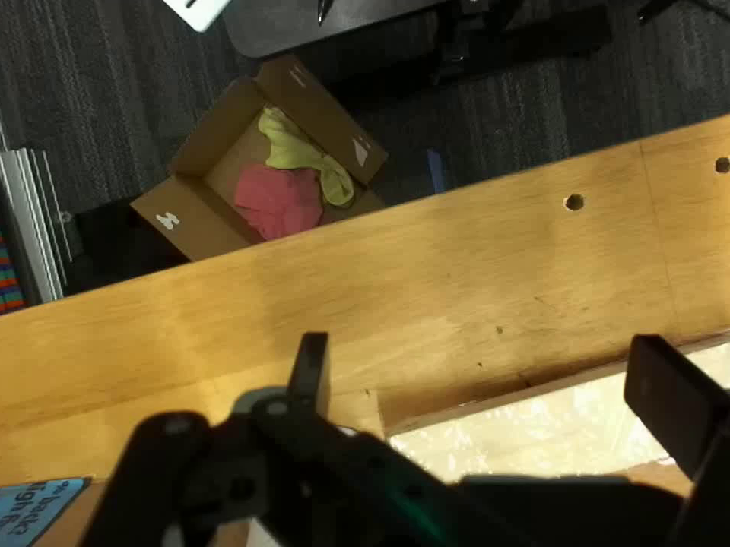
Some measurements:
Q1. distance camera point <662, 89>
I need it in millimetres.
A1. 1137 millimetres

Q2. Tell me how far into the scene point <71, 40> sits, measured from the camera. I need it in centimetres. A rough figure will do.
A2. 118 centimetres

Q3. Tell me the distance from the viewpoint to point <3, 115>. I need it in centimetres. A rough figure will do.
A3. 120 centimetres

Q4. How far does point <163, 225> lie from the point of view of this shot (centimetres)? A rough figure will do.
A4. 92 centimetres

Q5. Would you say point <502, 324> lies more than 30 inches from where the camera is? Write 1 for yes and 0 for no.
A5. 0

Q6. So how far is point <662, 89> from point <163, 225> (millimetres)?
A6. 1010 millimetres

